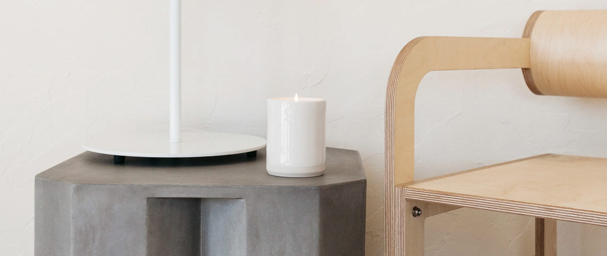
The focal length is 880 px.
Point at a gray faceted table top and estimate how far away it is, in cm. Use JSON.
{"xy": [199, 170], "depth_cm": 114.8}
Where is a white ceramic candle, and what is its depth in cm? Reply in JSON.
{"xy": [295, 137], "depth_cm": 110.0}
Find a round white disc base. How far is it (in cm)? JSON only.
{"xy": [175, 149], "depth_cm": 119.0}
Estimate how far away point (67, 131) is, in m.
1.44
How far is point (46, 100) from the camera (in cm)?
143.5
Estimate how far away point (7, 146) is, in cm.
143.7
